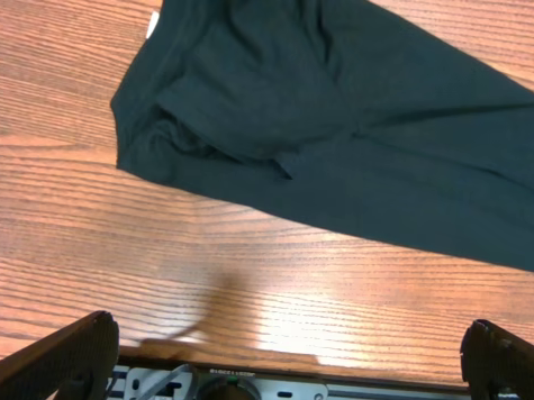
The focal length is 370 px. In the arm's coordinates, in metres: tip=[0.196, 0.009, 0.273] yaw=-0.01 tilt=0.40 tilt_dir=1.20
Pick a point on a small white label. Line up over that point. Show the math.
Small white label: at (150, 29)
Spot straight below the gripper: (251, 213)
Gap right in the picture ≈ -0.096 m
Gap up in the picture ≈ 0.178 m
Picture right, in the arm's axes = (cos(yaw), sin(yaw)) = (cos(-0.01), sin(-0.01)) = (1.000, -0.010)
Picture up, in the arm's axes = (-sin(yaw), cos(yaw)) = (0.010, 1.000)
Move = gap right × picture right + gap up × picture up = -0.096 × (1.000, -0.010) + 0.178 × (0.010, 1.000) = (-0.094, 0.179) m
Target = tip + move = (0.196, 0.009) + (-0.094, 0.179) = (0.102, 0.188) m
Length of the move = √((-0.094)² + 0.179²) = 0.202 m
Lined up before the move (within 0.02 m)? 0.202 ≥ 0.02, so no
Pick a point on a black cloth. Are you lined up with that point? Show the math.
Black cloth: at (302, 111)
Spot straight below the gripper: (251, 213)
Gap right in the picture ≈ 0.053 m
Gap up in the picture ≈ 0.105 m
Picture right, in the arm's axes = (cos(yaw), sin(yaw)) = (cos(-0.01), sin(-0.01)) = (1.000, -0.010)
Picture up, in the arm's axes = (-sin(yaw), cos(yaw)) = (0.010, 1.000)
Move = gap right × picture right + gap up × picture up = 0.053 × (1.000, -0.010) + 0.105 × (0.010, 1.000) = (0.054, 0.104) m
Target = tip + move = (0.196, 0.009) + (0.054, 0.104) = (0.250, 0.113) m
Length of the move = √(0.054² + 0.104²) = 0.117 m
Lined up (within 0.02 m)? 0.117 ≥ 0.02, so no
